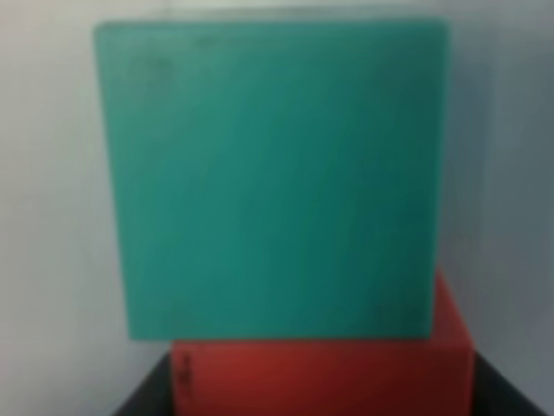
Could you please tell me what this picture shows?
The picture is a blurry close-up of a flat-faced teal-green block in front of a red block, against a pale grey background.
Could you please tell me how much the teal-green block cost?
Sorry, I can't tell from a photo.
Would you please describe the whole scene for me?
A teal-green block with a square face fills much of the view, with part of a red block showing below it. The background is a plain, pale grey surface with soft shadows, and there are dark areas on either side of the red block near the bottom. The whole image is rather blurry.
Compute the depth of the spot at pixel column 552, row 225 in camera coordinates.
4.8 in, roughly.
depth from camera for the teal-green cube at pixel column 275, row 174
About 3.2 in from the camera.
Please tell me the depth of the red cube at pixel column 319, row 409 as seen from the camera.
It's roughly 3.7 in from the lens.
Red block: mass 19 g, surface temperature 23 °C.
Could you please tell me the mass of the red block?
The red block has a mass of 19 g.
